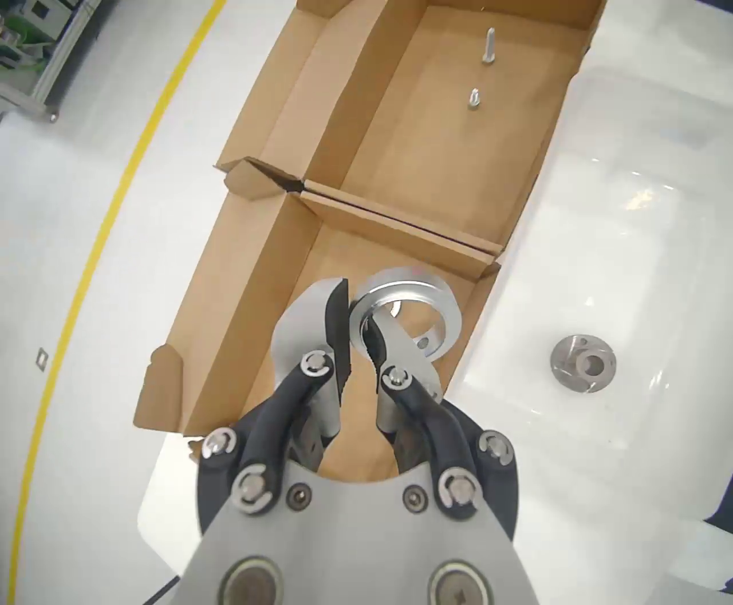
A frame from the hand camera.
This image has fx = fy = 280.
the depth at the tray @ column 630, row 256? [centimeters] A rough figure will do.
26 cm or so.

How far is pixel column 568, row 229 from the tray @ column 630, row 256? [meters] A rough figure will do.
Roughly 0.06 m.

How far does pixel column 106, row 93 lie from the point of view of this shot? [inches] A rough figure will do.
62 in, roughly.

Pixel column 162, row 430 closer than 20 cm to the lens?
No.

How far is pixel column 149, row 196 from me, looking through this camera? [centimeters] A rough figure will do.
Estimated at 139 cm.

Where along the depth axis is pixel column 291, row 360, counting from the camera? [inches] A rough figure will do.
Around 4 in.

